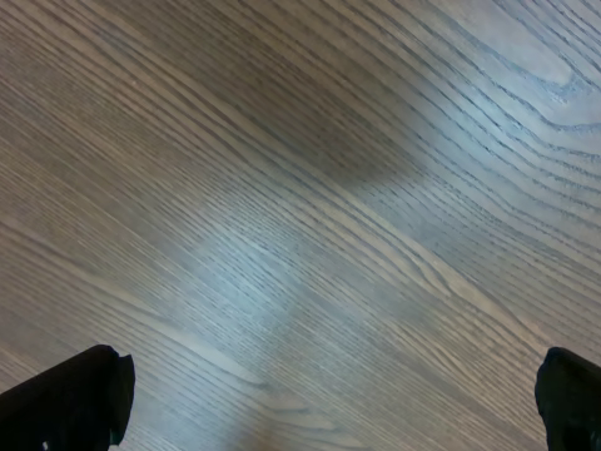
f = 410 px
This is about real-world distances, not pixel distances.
how far apart point (423,363) and point (597,119)
188 mm.
How far is point (517,388) from me, looking through this camera?
281 mm.
How far is point (119,145) from where the picture was taken?
263 mm.
What distance is point (442,78) from the camera at?
215 mm.
Please tell me the depth of point (39,142) as seen from the camera.
272 mm.
Tell me whether point (551,331) is closer to the camera than point (597,119).
No.
please estimate depth for point (423,363)
286 mm.
What is the direct line distance between point (442,78) and point (119,145)?
199 mm.
